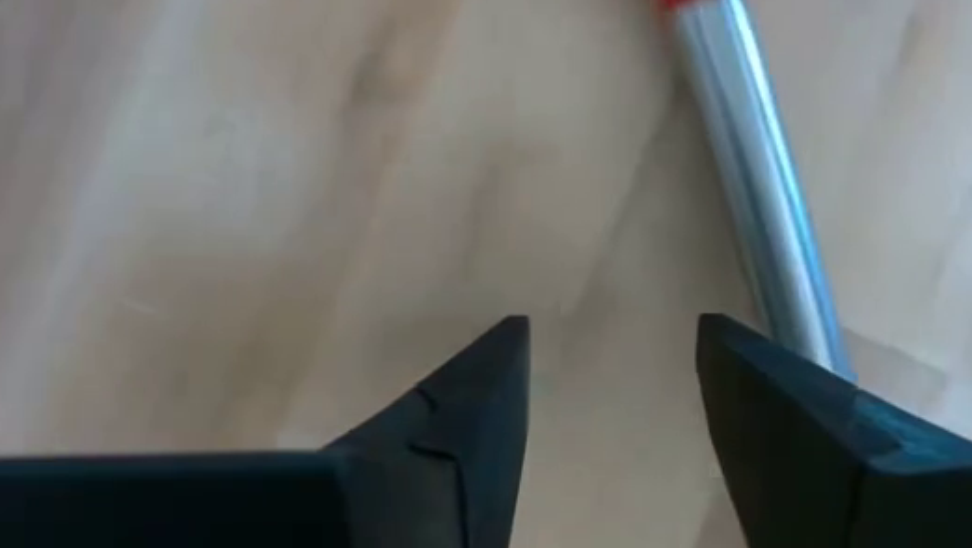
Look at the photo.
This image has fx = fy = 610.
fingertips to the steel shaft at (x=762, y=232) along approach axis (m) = 0.014
